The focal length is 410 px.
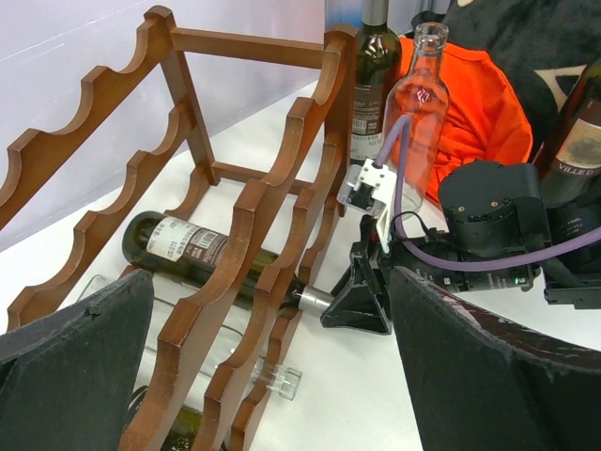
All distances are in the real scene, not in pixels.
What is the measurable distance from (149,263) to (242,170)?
199mm

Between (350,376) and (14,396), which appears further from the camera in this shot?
(350,376)

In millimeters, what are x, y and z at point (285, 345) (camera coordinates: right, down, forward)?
(-18, 131, 445)

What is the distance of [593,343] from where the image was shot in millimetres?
458

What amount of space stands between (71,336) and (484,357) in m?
0.09

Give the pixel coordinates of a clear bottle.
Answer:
(420, 103)

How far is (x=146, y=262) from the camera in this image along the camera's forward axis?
0.47 meters

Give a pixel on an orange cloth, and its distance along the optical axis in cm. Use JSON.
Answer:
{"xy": [481, 103], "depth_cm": 58.3}

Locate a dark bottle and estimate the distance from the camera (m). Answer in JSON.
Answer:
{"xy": [374, 75], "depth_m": 0.496}

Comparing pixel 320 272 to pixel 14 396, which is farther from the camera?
pixel 320 272

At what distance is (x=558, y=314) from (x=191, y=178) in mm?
504

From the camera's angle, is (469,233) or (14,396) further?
(469,233)

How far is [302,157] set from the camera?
328 millimetres

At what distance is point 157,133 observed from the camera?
65.3 cm

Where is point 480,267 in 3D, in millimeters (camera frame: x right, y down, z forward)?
(142, 33, 331)

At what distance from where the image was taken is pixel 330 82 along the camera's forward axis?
1.207 ft

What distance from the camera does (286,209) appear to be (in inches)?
23.42

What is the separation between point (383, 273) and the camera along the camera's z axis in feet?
1.23

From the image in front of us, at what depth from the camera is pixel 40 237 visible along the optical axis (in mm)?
580

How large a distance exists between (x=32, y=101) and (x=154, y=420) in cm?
47.7
